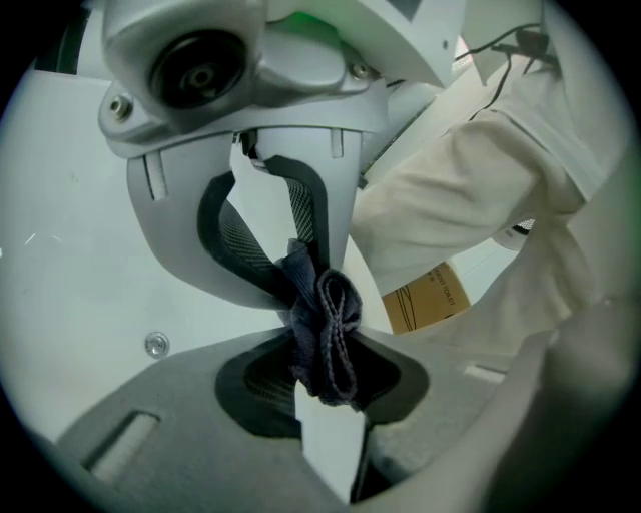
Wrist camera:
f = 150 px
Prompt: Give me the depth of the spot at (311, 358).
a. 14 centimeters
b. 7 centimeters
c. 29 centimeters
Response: b

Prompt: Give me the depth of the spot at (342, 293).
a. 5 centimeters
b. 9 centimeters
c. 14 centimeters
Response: b

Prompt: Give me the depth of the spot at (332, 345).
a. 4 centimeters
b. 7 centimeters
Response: b

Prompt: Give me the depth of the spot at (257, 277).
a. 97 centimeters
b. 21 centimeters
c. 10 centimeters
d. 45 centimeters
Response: c

